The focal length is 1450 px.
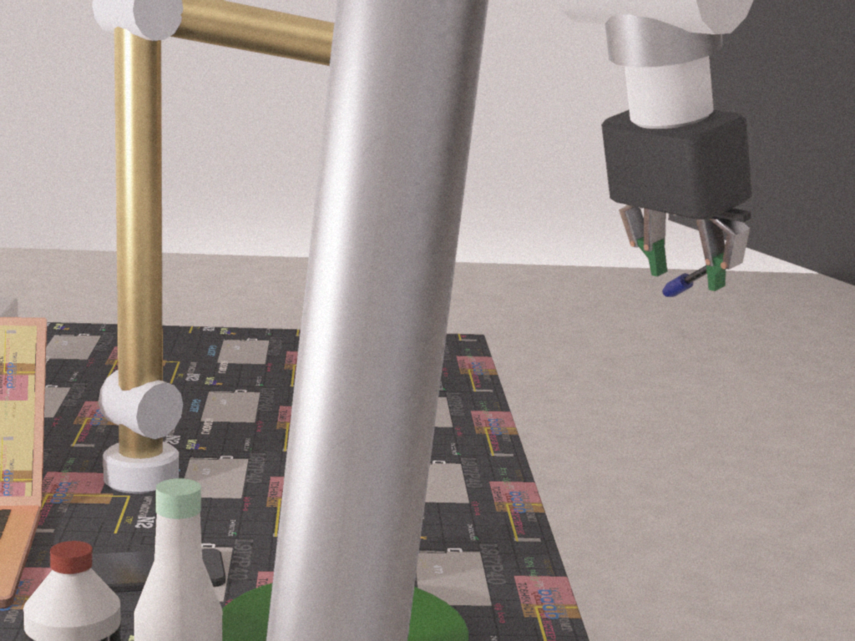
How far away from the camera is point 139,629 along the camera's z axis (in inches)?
38.78

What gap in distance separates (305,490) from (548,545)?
0.73 metres

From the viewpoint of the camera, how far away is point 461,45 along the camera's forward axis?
74.7cm

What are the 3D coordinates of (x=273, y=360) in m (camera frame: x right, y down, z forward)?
(-0.218, 0.057, 2.053)

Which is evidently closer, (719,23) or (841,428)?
(719,23)

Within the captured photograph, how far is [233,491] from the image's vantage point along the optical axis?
5.186ft

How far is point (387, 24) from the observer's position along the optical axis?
736 mm

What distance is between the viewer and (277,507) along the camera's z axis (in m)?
1.54

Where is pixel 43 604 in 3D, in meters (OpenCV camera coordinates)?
(-0.280, 0.207, 1.056)

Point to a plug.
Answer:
(683,282)

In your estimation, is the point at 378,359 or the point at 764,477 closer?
the point at 378,359

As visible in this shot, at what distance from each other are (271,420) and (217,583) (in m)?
0.47

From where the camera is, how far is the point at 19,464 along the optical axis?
4.892 feet

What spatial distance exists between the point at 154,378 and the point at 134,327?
6.1cm

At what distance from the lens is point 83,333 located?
2.14 metres

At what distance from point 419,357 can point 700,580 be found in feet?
7.33

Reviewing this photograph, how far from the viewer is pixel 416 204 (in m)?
0.75

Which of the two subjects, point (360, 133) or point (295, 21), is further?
point (295, 21)
